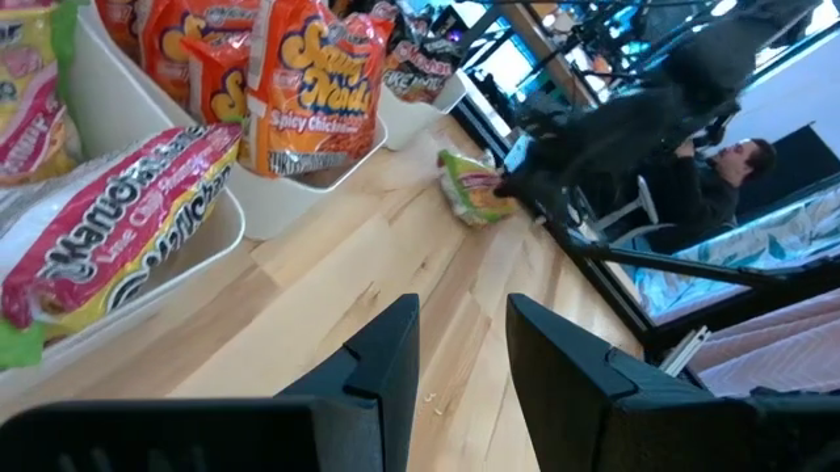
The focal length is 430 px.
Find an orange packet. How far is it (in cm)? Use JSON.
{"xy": [219, 54], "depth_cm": 24.7}
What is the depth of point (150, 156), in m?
0.17
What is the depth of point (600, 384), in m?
0.06
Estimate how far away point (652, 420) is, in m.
0.05
